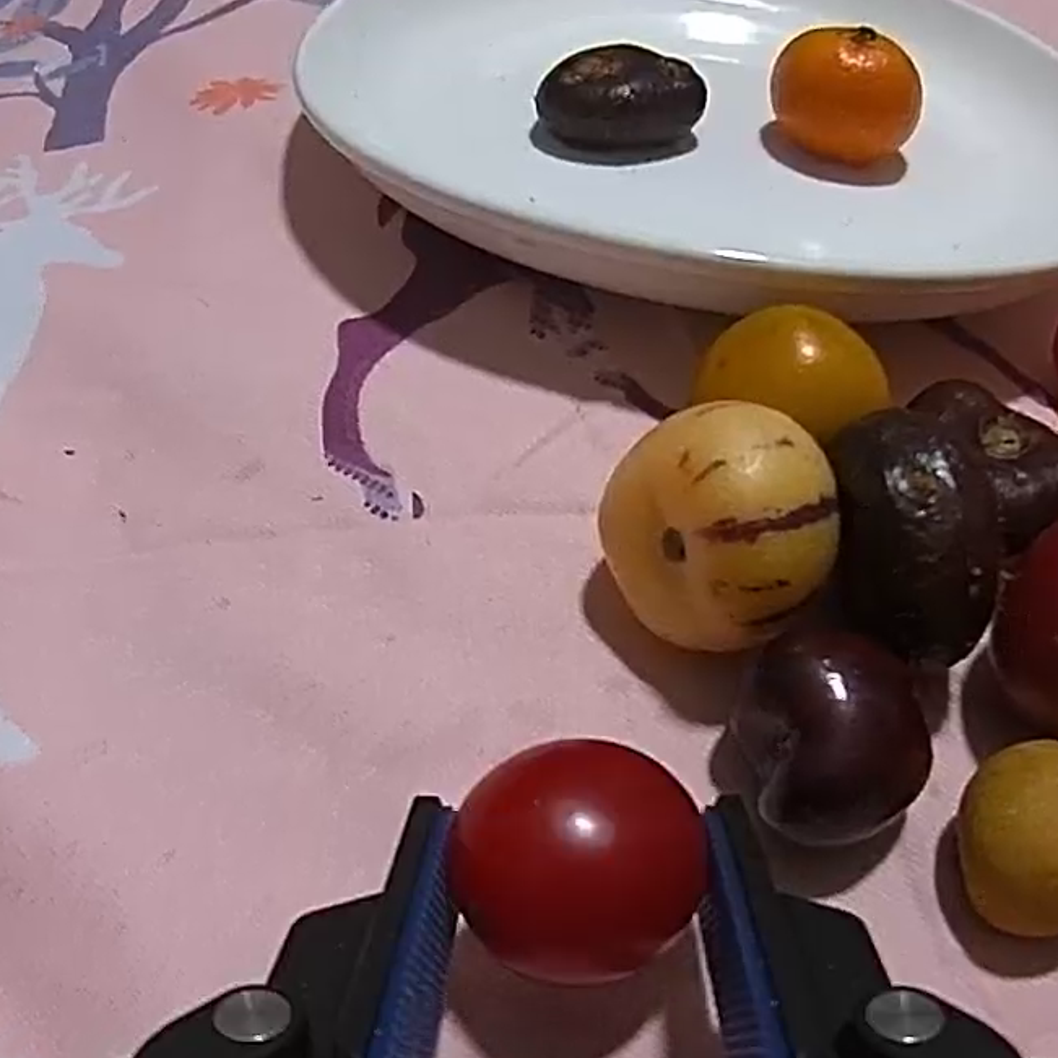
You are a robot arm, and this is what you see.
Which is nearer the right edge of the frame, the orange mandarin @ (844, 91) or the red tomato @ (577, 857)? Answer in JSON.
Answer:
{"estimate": "the orange mandarin"}
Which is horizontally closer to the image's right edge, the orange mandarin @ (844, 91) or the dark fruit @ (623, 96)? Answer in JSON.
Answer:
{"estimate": "the orange mandarin"}
